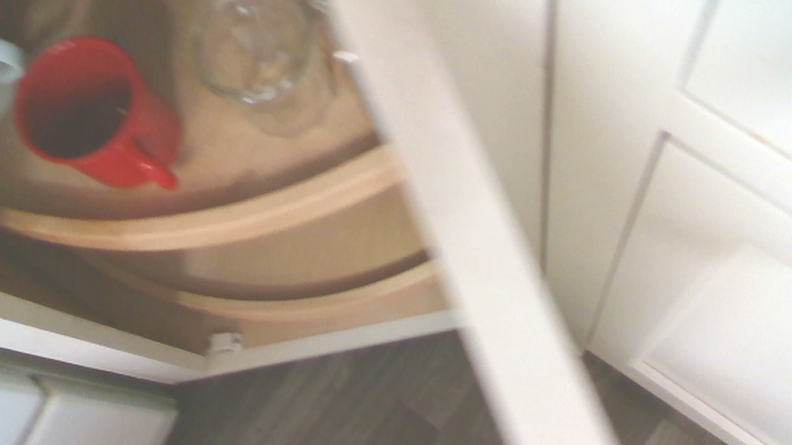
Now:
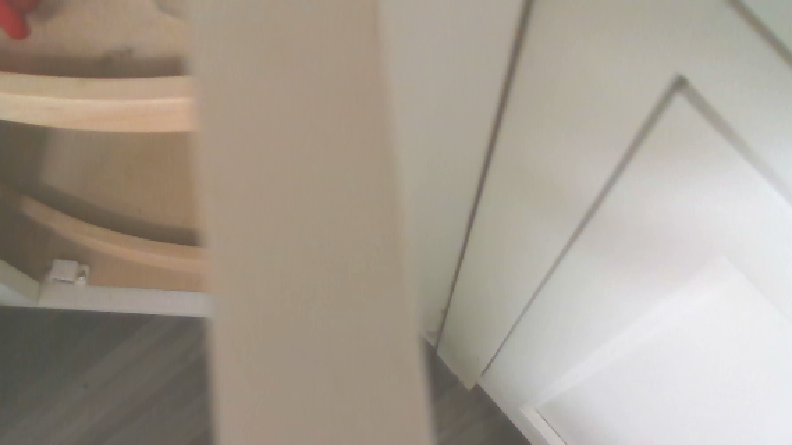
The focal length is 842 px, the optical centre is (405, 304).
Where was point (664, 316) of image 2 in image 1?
[713, 276]
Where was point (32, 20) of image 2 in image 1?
[174, 169]
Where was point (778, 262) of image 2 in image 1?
[771, 232]
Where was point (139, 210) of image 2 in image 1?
[268, 277]
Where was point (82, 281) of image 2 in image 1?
[238, 346]
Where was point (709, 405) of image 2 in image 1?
[770, 333]
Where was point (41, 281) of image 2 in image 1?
[205, 355]
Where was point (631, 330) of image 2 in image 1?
[693, 289]
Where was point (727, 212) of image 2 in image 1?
[726, 206]
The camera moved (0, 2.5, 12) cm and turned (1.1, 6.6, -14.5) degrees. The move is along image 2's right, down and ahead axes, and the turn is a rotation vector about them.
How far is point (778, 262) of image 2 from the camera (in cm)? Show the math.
In image 1: (771, 232)
Lens distortion: small
Corrected for the turn = (771, 232) rotated by (-1.1, -6.6, 14.5) degrees = (665, 329)
Parallax in x = 665 - 778 = -113 px
Pixels from centre = 665 - 405 = 260 px
Depth = (focal length * move right - pixels from centre * move ahead) / parallax = (842 * 0 - 260 * 12) / (-113) = (0 - 3120) / (-113) = -3120 / (-113) = 27.6 cm
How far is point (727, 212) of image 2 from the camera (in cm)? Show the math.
In image 1: (726, 206)
Lens distortion: small
Corrected for the turn = (726, 206) rotated by (-1.1, -6.6, 14.5) degrees = (631, 294)
Parallax in x = 631 - 727 = -96 px
Pixels from centre = 631 - 405 = 226 px
Depth = (focal length * move right - pixels from centre * move ahead) / parallax = (842 * 0 - 226 * 12) / (-96) = (0 - 2712) / (-96) = -2712 / (-96) = 28.2 cm
